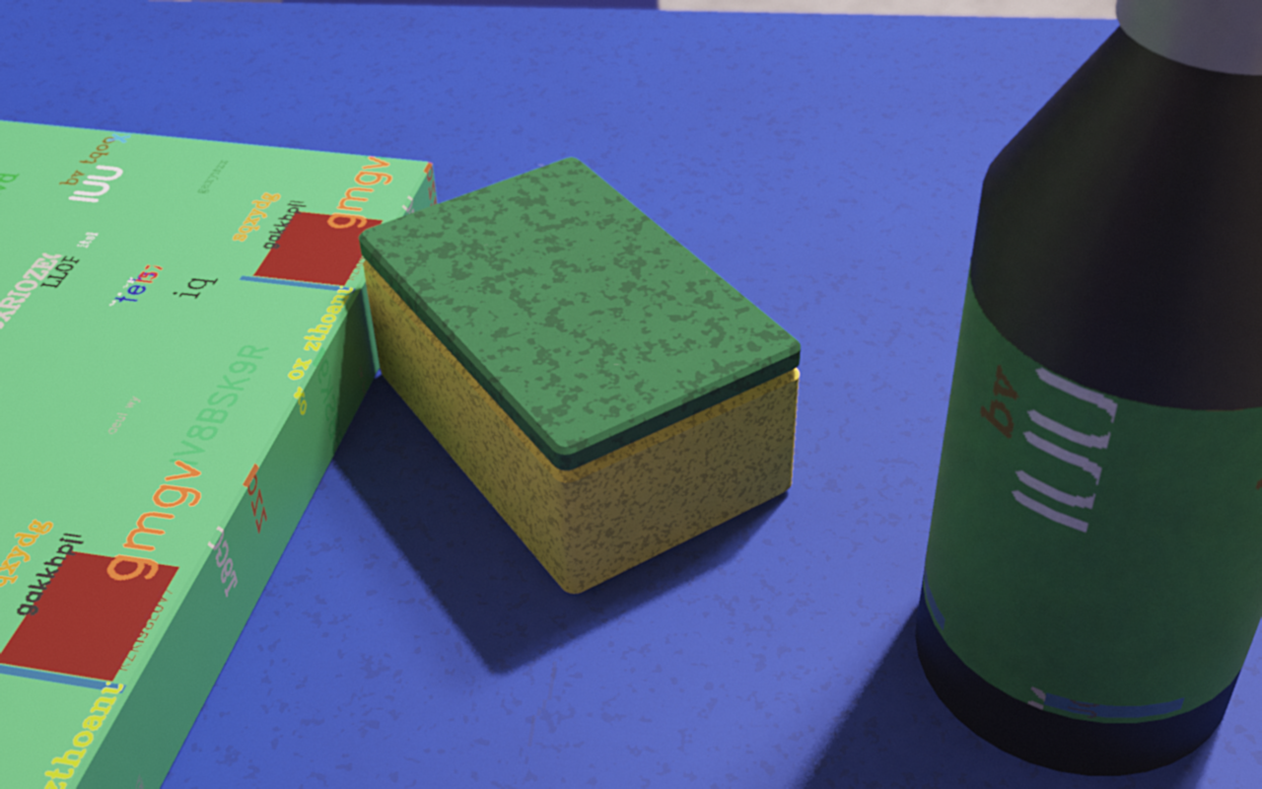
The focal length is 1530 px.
Q: Would you say the sponge located at (582, 368) sits under 20cm away from the camera? (Y/N)
A: N
Q: Check: the point at (601, 787) nearer than 37cm to camera? (Y/N)
A: Y
Q: What distance is the point at (742, 397) from the camera at?
A: Roughly 29.5cm
